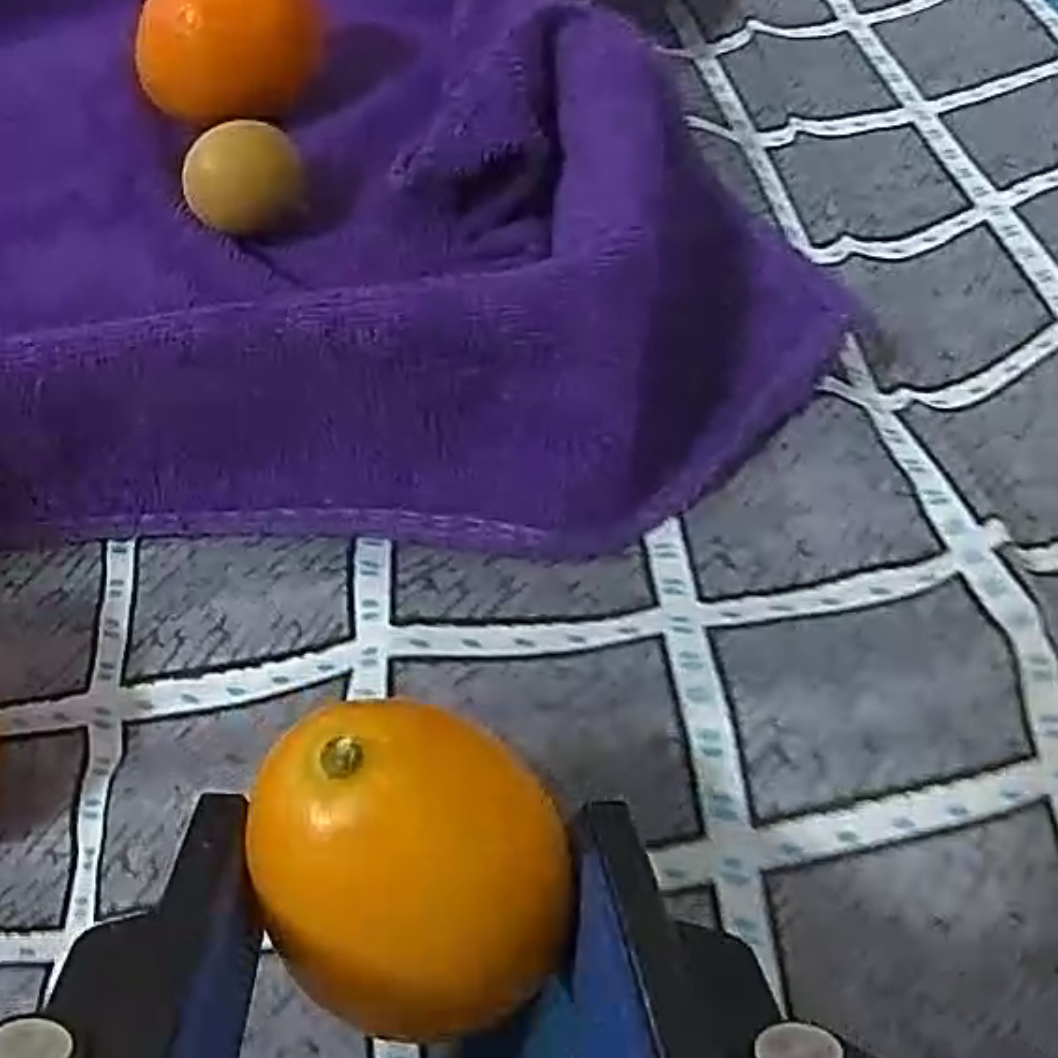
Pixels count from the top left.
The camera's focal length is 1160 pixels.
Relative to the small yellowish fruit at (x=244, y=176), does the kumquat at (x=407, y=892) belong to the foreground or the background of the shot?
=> the foreground
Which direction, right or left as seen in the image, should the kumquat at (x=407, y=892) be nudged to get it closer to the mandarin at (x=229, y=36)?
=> left
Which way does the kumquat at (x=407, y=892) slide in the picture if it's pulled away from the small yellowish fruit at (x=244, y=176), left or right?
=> right
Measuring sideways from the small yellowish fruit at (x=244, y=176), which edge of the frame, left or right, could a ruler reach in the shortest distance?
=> left
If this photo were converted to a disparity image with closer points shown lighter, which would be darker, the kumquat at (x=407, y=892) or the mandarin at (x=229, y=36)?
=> the mandarin
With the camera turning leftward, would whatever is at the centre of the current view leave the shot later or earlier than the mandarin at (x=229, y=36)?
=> earlier
